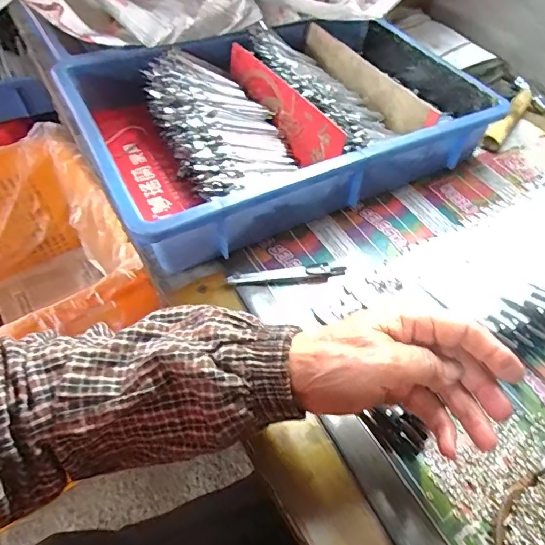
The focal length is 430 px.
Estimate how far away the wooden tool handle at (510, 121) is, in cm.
59.2
